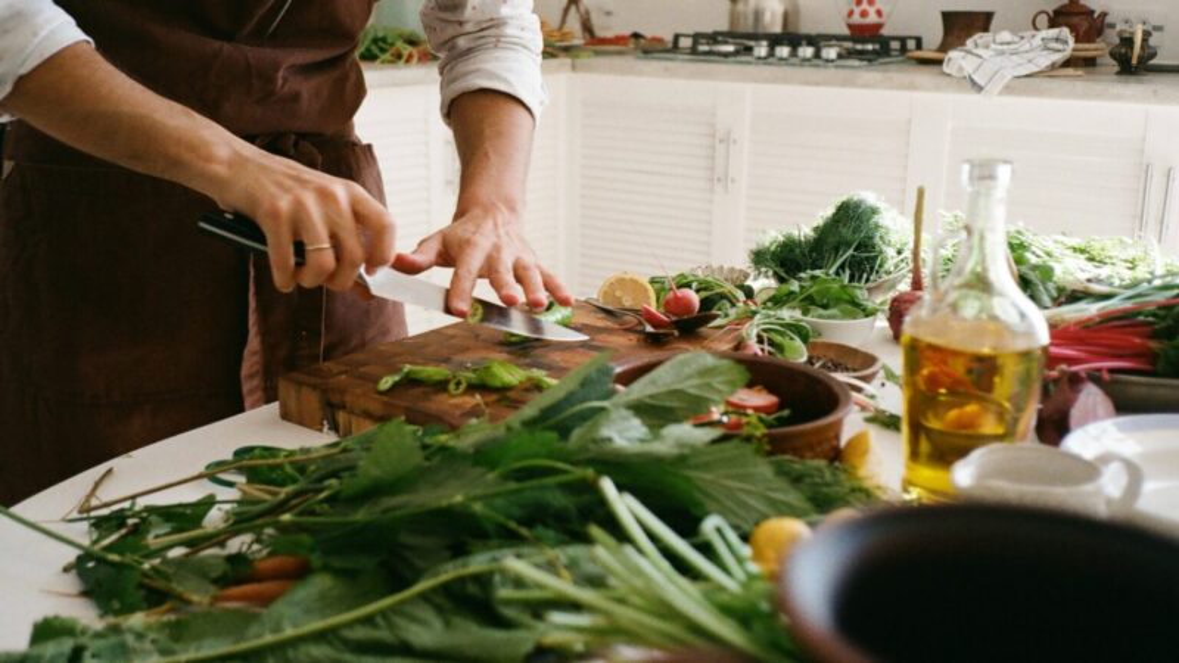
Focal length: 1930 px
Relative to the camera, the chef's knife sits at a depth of 1.62 m.
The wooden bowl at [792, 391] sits 1.41 m from the camera.
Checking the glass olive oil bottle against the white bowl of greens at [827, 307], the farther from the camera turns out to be the white bowl of greens.
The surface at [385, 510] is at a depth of 1.21 m.
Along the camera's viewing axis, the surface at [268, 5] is 1.91 m out.
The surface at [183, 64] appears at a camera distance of 1.88 m.
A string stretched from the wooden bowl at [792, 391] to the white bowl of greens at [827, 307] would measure 0.44 m.
